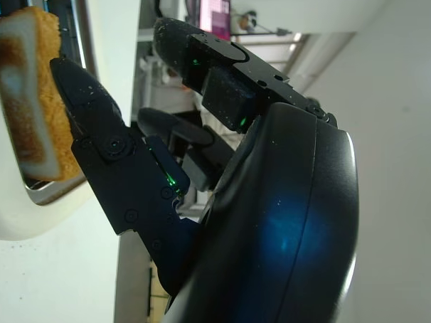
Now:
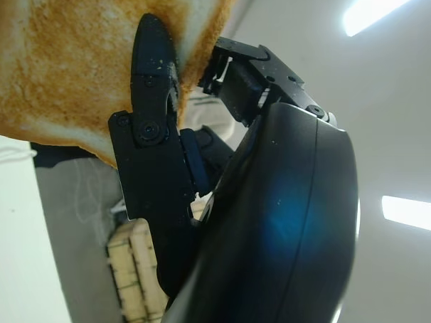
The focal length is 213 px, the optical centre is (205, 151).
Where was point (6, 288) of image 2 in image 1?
[80, 268]
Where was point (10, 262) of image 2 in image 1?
[89, 247]
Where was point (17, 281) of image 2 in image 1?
[89, 264]
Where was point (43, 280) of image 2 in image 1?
[105, 270]
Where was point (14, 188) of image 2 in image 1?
hidden
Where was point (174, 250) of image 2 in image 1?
on the gripper
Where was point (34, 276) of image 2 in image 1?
[101, 264]
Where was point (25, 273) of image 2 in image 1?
[96, 259]
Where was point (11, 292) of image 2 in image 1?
[82, 272]
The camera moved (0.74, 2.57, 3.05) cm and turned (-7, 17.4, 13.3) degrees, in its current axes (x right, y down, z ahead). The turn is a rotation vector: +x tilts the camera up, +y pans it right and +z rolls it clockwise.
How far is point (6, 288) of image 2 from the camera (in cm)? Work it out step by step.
Same point in image 1: (80, 268)
Lens distortion: too large to triangulate
Depth ≈ 29.7 cm
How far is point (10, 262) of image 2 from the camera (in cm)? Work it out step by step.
Same point in image 1: (89, 247)
Lens distortion: too large to triangulate
Depth ≈ 31.9 cm
